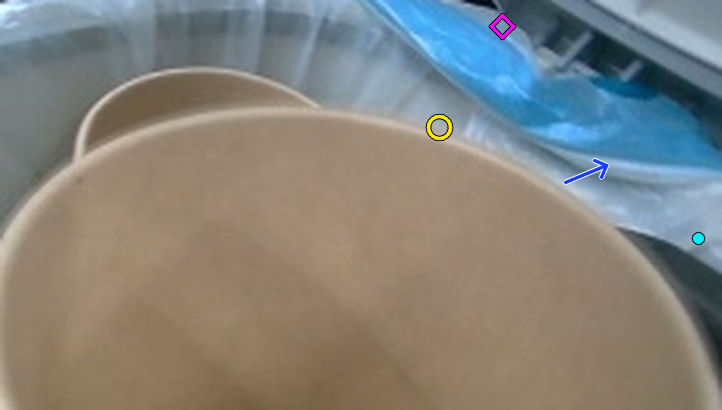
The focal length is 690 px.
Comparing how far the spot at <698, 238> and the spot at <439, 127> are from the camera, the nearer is the spot at <698, 238>.
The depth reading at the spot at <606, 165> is 17.6 cm.
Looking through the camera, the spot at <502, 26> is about 19.2 cm away.
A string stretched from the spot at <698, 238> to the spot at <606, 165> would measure 2.6 cm.
